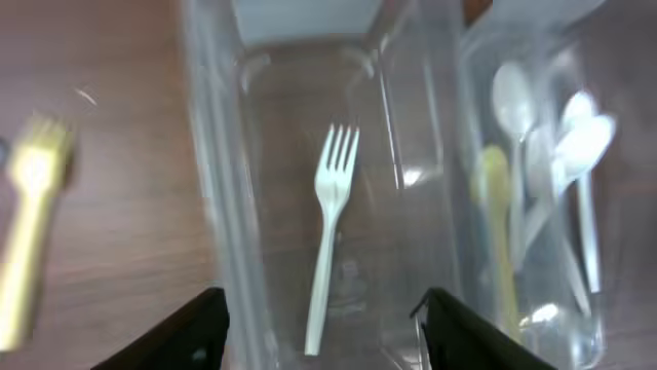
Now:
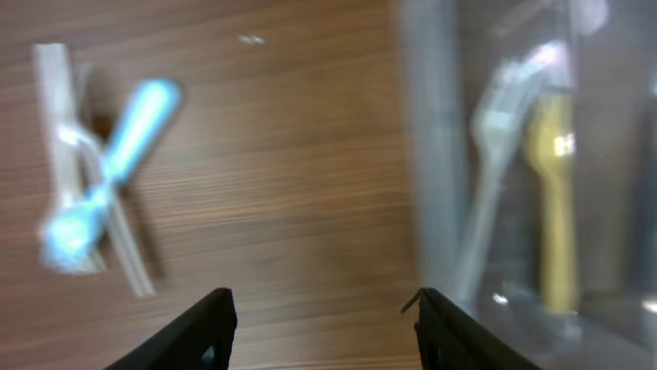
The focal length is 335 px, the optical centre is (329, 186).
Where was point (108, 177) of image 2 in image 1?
out of view
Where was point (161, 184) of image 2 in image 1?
out of view
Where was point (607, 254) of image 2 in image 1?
hidden
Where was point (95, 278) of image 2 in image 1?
out of view
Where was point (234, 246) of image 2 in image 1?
[67, 308]
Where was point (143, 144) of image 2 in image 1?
out of view
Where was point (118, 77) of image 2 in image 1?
out of view
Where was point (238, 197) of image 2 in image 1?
[74, 254]
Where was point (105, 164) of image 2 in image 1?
out of view
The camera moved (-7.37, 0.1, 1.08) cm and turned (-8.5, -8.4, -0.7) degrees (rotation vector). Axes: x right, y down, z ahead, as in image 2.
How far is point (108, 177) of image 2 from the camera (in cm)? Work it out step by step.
Same point in image 1: out of view, so can't triangulate
Depth ~ 23.6 cm
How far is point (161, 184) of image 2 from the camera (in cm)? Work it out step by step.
Same point in image 1: out of view, so can't triangulate
Depth ~ 24.2 cm
